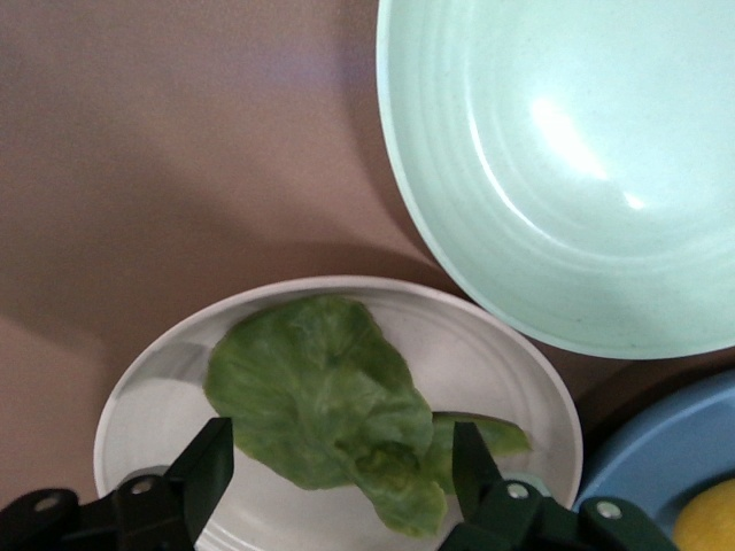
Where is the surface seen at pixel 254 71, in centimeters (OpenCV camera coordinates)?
(-3.8, -6.8, 14.3)

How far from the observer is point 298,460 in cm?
18.7

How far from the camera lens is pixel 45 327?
0.18 metres

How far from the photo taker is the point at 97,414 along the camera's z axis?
19.7 cm

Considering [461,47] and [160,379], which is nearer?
[461,47]

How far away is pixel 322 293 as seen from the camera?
16.0cm

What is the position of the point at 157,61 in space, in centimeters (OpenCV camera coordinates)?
(-6.8, -7.0, 14.1)

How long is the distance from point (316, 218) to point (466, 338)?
0.08 metres

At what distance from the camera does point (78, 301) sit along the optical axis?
174mm

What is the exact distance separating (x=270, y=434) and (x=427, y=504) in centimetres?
7.0

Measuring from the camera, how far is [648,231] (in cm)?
16.5

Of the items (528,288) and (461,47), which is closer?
(461,47)

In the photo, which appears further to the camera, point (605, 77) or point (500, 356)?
point (500, 356)

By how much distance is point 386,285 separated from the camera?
0.478 feet

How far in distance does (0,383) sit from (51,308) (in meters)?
0.05

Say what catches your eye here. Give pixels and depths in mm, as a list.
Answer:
- beige plate (504, 367): 185 mm
- green lettuce leaf (327, 402): 168 mm

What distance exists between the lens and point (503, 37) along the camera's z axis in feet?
0.45

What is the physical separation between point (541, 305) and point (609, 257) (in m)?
0.03
